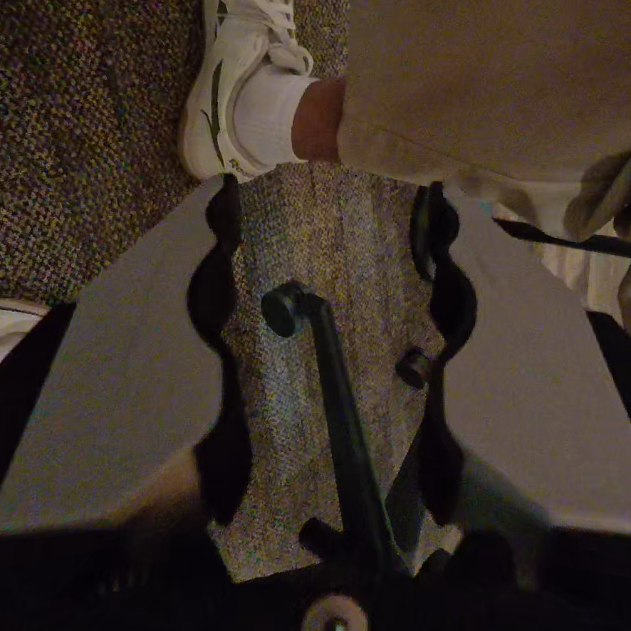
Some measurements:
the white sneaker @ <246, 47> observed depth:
51.4 centimetres
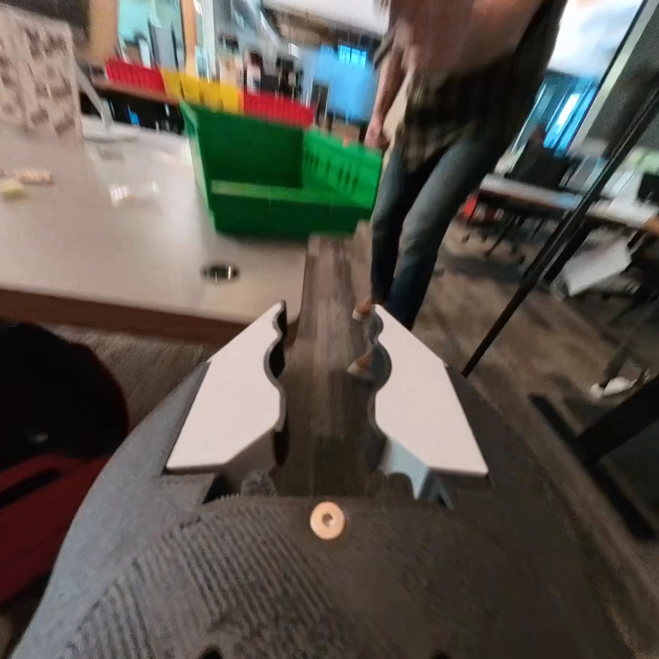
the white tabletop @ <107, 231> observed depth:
26.8 centimetres
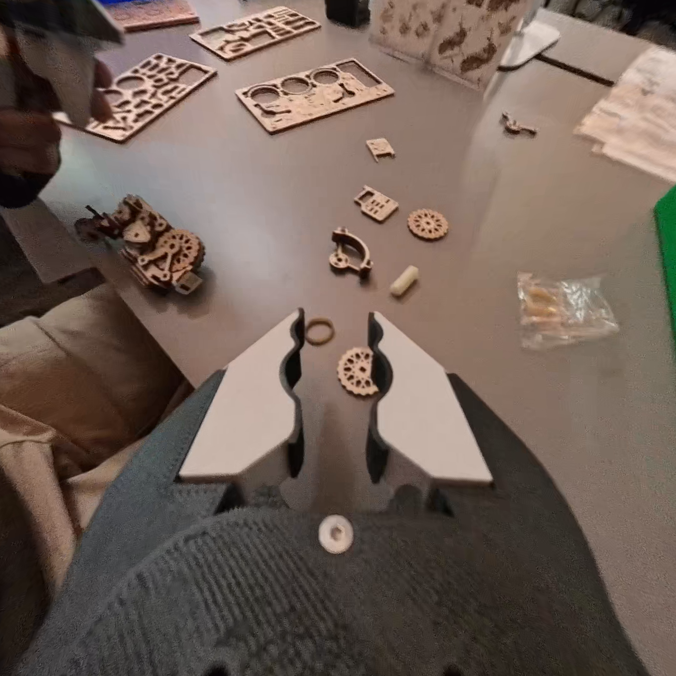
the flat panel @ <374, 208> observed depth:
24.7 centimetres
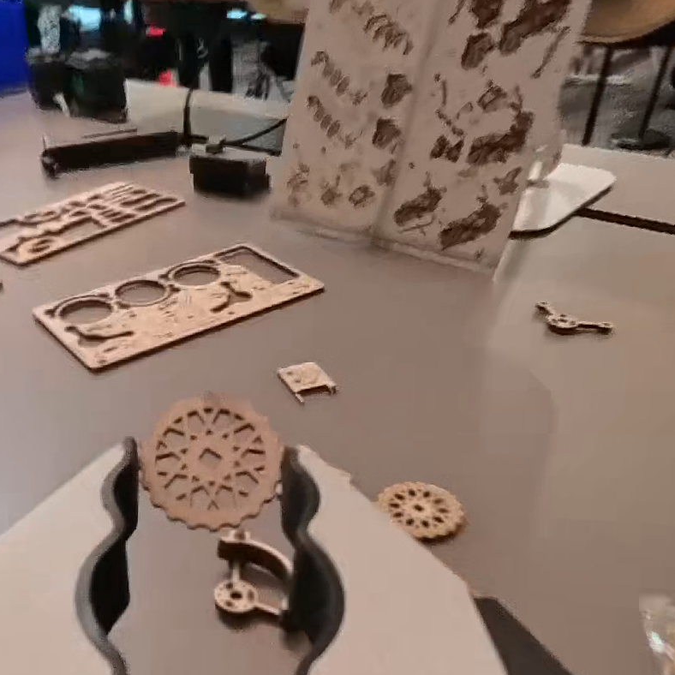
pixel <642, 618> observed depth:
24.0 centimetres
